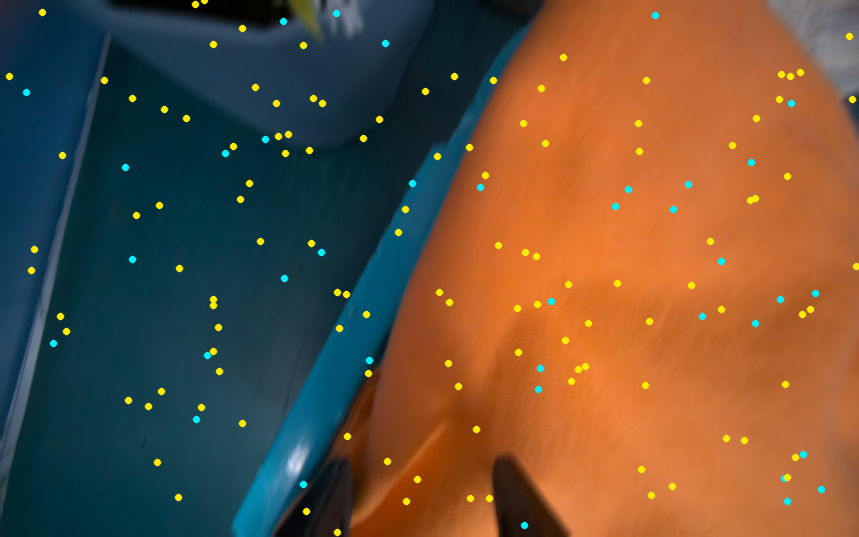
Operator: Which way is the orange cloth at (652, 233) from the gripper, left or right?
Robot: It's right for the orange cloth at (652, 233).
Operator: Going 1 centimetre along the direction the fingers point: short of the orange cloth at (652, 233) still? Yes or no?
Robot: Yes
